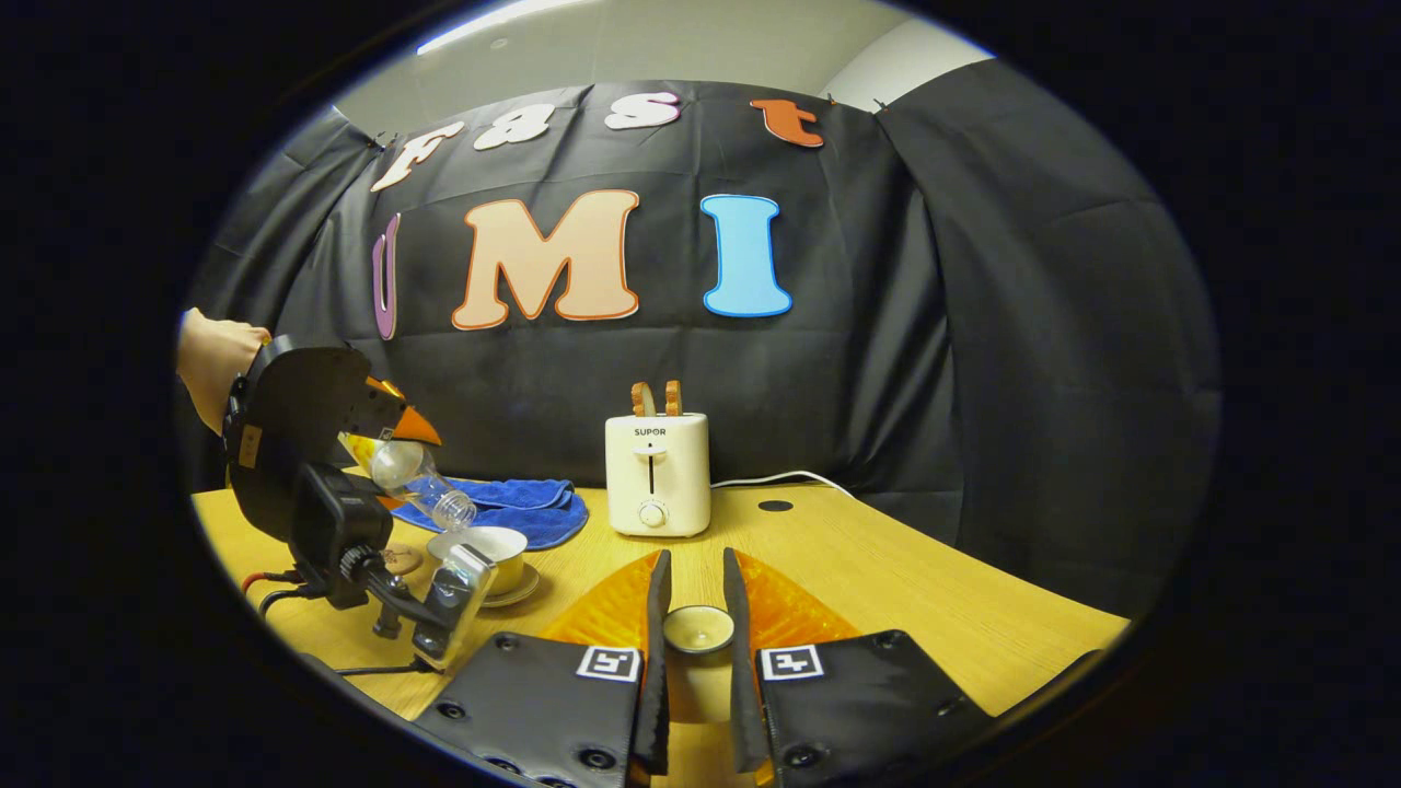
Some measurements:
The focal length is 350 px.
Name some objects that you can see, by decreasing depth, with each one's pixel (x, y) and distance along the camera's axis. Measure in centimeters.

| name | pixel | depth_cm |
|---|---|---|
| blue letter | [747, 286] | 65.1 |
| orange letter | [588, 240] | 61.2 |
| bread slice | [643, 401] | 52.5 |
| blue towel | [547, 513] | 46.9 |
| white toaster | [658, 478] | 42.0 |

